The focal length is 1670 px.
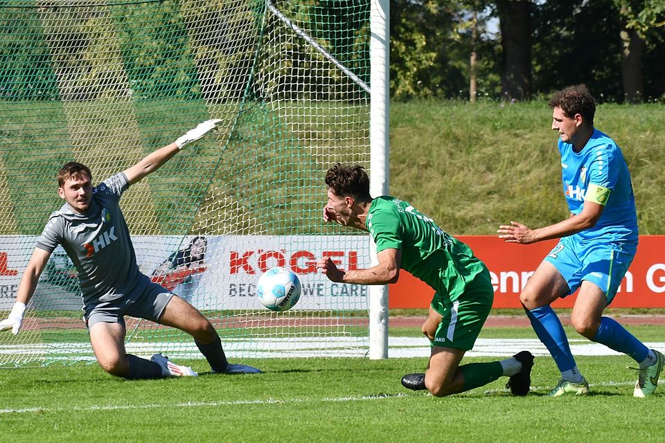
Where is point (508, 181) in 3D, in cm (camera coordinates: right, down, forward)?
(417, -96, 3950)

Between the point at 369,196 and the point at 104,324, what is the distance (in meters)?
3.70

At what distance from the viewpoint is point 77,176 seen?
531 inches

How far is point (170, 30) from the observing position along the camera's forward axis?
21.4m

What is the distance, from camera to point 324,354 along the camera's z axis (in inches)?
709

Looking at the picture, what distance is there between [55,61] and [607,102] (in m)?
38.5

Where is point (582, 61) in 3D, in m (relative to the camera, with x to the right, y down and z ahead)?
(9.35, -5.98, 62.56)

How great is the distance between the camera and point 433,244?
10805 mm

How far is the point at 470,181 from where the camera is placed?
1556 inches

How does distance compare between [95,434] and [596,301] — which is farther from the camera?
[596,301]

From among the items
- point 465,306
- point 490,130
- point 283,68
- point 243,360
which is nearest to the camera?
point 465,306

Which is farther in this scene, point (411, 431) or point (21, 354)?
point (21, 354)

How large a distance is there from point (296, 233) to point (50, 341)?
4.43 m

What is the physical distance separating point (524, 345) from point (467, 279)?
32.5ft

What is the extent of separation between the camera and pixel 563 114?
456 inches

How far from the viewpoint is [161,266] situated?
21.2m

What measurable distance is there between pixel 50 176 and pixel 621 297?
9.49m

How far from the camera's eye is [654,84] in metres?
61.6

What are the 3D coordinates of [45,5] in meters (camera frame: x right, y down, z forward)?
(-3.25, -2.44, 18.89)

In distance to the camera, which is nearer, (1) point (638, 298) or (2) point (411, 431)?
(2) point (411, 431)

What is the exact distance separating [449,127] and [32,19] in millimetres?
23699

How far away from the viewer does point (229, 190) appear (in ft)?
75.9

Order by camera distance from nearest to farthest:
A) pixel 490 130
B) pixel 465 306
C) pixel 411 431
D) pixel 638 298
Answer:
pixel 411 431 < pixel 465 306 < pixel 638 298 < pixel 490 130
